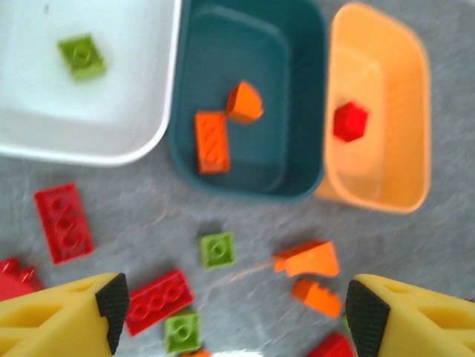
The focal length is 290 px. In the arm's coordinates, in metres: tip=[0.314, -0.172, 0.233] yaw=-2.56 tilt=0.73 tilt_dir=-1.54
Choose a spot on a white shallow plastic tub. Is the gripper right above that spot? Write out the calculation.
White shallow plastic tub: pixel (111, 145)
Going straight down, the gripper lands at: (148, 245)
Gap right in the picture ≈ -0.039 m
Gap up in the picture ≈ 0.099 m
Picture right, in the arm's axes = (cos(yaw), sin(yaw)) = (cos(-2.56), sin(-2.56)) = (-0.836, -0.549)
Picture up, in the arm's axes = (-sin(yaw), cos(yaw)) = (0.549, -0.836)
Move = gap right * picture right + gap up * picture up = -0.039 * (-0.836, -0.549) + 0.099 * (0.549, -0.836) = (0.087, -0.061) m
Goal = tip + move = (0.314, -0.172) + (0.087, -0.061) = (0.401, -0.233) m
Distance to move = sqrt(0.087^2 + (-0.061)^2) = 0.106 m
Lined up (within 0.02 m)? 0.106 >= 0.02, so no
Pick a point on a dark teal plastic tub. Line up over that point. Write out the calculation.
Dark teal plastic tub: pixel (304, 74)
Going straight down, the gripper lands at: (148, 245)
Gap right in the picture ≈ 0.172 m
Gap up in the picture ≈ 0.198 m
Picture right, in the arm's axes = (cos(yaw), sin(yaw)) = (cos(-2.56), sin(-2.56)) = (-0.836, -0.549)
Picture up, in the arm's axes = (-sin(yaw), cos(yaw)) = (0.549, -0.836)
Move = gap right * picture right + gap up * picture up = 0.172 * (-0.836, -0.549) + 0.198 * (0.549, -0.836) = (-0.035, -0.260) m
Goal = tip + move = (0.314, -0.172) + (-0.035, -0.260) = (0.279, -0.432) m
Distance to move = sqrt((-0.035)^2 + (-0.260)^2) = 0.262 m
Lined up before moving (within 0.02 m)? 0.262 >= 0.02, so no
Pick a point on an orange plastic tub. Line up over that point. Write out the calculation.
Orange plastic tub: pixel (412, 89)
Going straight down, the gripper lands at: (148, 245)
Gap right in the picture ≈ 0.338 m
Gap up in the picture ≈ 0.200 m
Picture right, in the arm's axes = (cos(yaw), sin(yaw)) = (cos(-2.56), sin(-2.56)) = (-0.836, -0.549)
Picture up, in the arm's axes = (-sin(yaw), cos(yaw)) = (0.549, -0.836)
Move = gap right * picture right + gap up * picture up = 0.338 * (-0.836, -0.549) + 0.200 * (0.549, -0.836) = (-0.173, -0.353) m
Goal = tip + move = (0.314, -0.172) + (-0.173, -0.353) = (0.141, -0.525) m
Distance to move = sqrt((-0.173)^2 + (-0.353)^2) = 0.393 m
Lined up before moving (within 0.02 m)? 0.393 >= 0.02, so no
